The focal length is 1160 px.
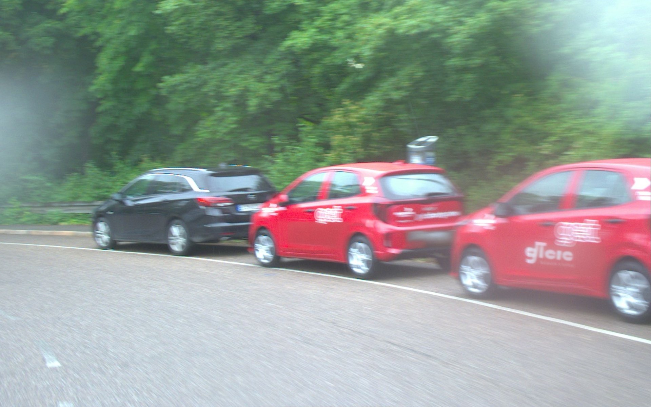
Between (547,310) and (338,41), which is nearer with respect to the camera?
(547,310)

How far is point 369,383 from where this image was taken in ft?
27.5

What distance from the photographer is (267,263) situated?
1733cm

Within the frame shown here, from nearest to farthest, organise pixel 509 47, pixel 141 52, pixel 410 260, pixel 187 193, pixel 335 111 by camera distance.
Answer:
pixel 410 260 < pixel 187 193 < pixel 509 47 < pixel 335 111 < pixel 141 52

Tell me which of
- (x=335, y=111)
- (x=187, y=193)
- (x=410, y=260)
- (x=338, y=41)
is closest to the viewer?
(x=410, y=260)

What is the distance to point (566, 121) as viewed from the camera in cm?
1839

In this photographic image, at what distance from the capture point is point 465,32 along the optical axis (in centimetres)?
1847

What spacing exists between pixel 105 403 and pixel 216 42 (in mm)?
18756

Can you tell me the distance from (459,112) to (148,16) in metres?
9.53

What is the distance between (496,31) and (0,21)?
16.5 metres

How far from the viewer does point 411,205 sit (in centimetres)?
1481

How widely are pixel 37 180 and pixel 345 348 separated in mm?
24149

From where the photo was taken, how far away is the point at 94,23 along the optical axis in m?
28.9

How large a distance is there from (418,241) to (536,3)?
547 centimetres

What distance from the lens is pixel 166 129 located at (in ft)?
106

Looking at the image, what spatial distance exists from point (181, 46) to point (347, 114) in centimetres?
771

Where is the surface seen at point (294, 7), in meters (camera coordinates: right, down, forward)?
(-0.59, -3.92, 23.98)

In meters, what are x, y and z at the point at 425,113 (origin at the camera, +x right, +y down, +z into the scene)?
(1.92, -1.61, 21.95)

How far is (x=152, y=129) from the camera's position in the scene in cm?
3232

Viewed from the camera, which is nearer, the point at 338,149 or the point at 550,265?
the point at 550,265

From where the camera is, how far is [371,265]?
1493cm

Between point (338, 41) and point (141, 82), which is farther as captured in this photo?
point (141, 82)

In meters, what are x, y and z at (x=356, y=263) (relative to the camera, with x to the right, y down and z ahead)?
(0.44, 0.85, 15.39)
